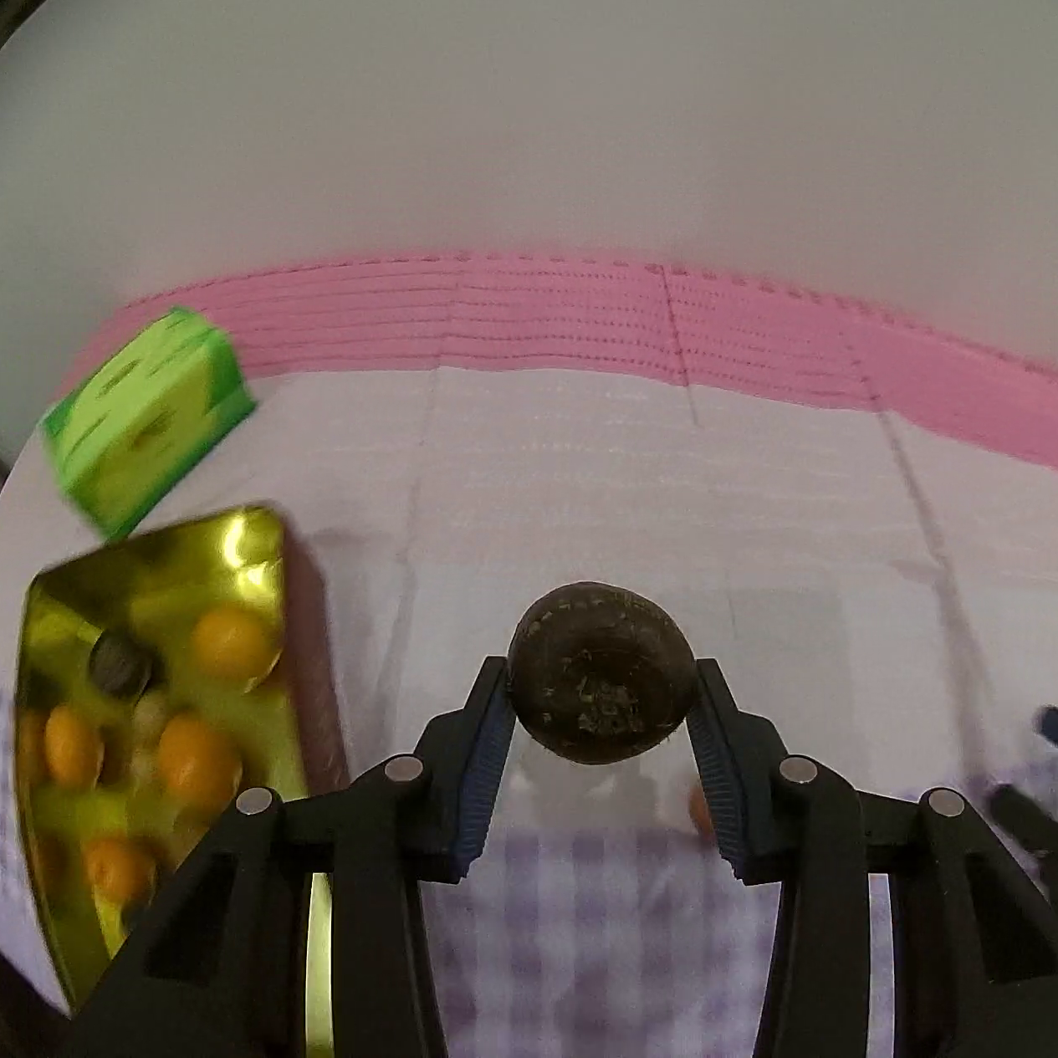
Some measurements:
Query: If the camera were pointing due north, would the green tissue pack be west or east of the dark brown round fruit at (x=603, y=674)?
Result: west
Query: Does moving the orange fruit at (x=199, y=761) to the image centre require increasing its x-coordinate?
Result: yes
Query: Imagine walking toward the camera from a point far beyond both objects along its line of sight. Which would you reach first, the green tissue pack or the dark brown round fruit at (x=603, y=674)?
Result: the green tissue pack
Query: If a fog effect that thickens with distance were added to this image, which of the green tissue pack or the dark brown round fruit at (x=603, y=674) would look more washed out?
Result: the green tissue pack
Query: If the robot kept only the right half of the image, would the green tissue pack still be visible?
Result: no
